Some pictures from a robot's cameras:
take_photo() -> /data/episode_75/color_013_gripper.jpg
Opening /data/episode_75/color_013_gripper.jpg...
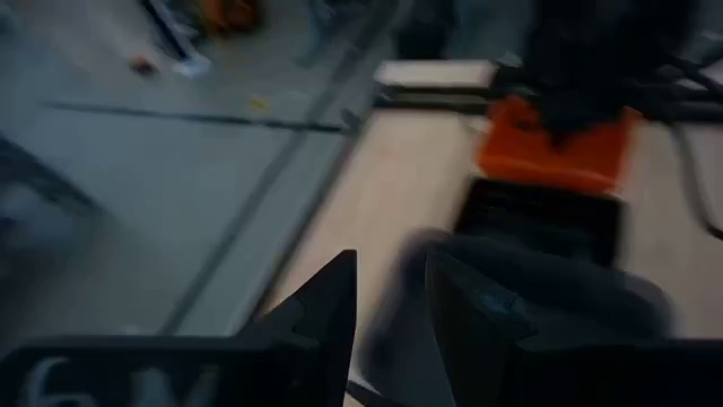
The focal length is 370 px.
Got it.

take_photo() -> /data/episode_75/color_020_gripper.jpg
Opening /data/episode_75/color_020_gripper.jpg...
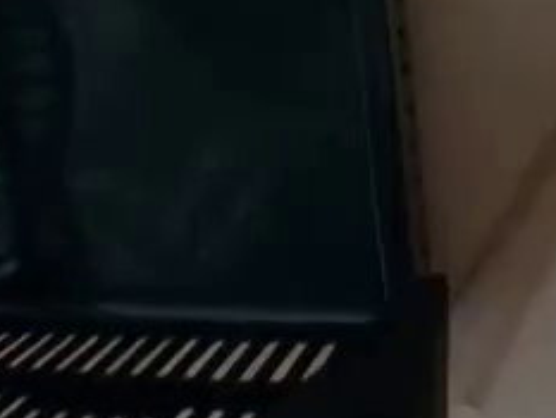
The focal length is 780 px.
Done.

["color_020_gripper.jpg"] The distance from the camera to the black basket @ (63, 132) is 19.7 centimetres.
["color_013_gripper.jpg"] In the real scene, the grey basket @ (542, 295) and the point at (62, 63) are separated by 552.6 centimetres, point to point.
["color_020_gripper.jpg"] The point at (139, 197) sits 19.1 centimetres from the camera.
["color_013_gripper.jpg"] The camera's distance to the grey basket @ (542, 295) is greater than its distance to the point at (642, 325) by 4.3 centimetres.
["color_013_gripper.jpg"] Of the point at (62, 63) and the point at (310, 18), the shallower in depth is the point at (310, 18).
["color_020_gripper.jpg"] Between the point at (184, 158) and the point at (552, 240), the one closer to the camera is the point at (552, 240).
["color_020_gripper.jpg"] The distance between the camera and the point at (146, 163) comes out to 18.8 centimetres.
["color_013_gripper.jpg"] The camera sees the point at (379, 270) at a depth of 62.4 centimetres.
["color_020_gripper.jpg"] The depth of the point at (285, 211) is 17.4 centimetres.
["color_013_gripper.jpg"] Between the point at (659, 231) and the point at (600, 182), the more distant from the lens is the point at (659, 231).
